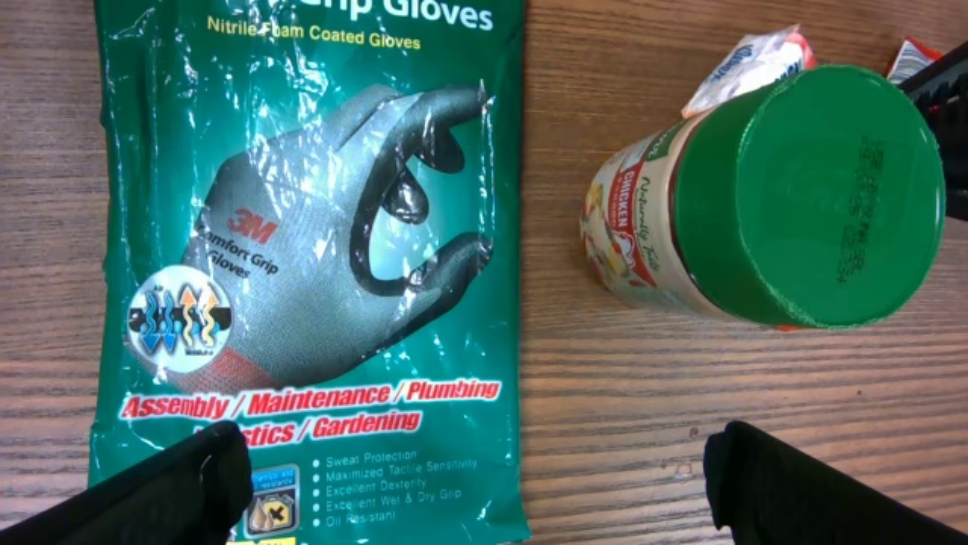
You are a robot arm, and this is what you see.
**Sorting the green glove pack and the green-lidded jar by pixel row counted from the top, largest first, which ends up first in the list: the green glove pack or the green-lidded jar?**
the green-lidded jar

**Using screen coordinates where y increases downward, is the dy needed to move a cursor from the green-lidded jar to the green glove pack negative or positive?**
negative

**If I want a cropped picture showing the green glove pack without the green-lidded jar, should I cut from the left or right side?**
right

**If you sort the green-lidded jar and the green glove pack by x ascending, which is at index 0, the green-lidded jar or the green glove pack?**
the green glove pack

